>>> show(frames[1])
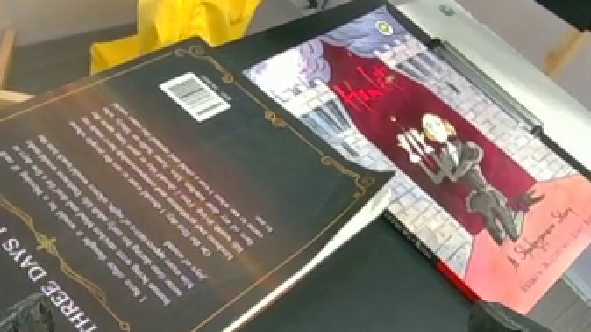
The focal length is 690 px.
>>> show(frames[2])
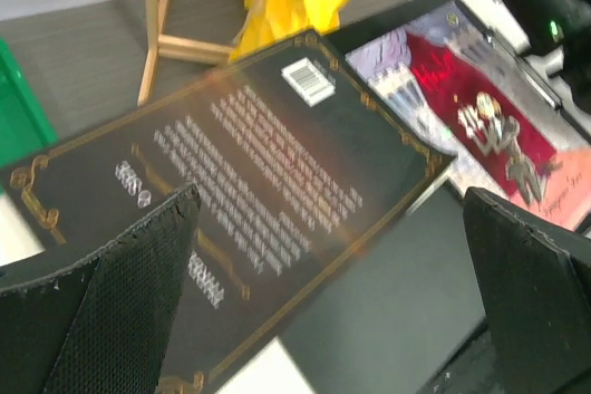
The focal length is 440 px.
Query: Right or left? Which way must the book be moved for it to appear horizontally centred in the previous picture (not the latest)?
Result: right
